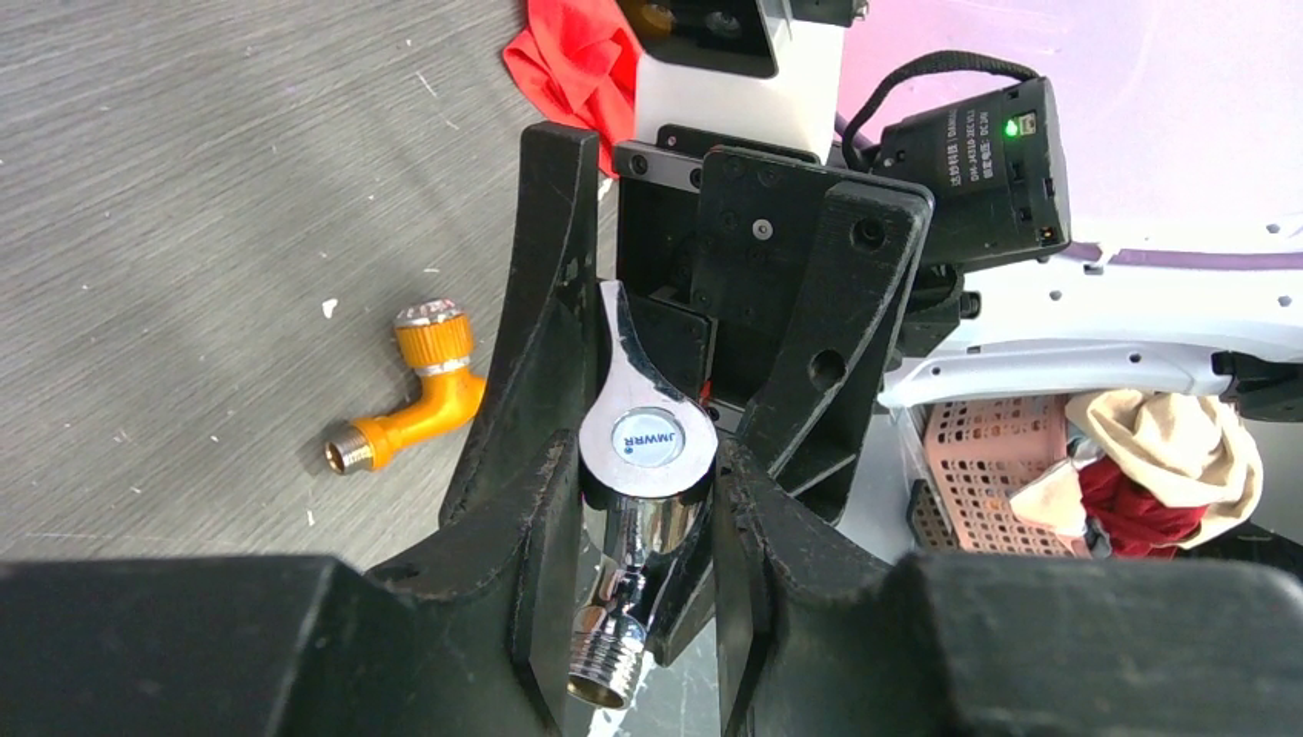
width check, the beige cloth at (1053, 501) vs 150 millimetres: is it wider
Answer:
nope
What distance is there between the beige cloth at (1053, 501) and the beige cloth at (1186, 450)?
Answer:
about 144 millimetres
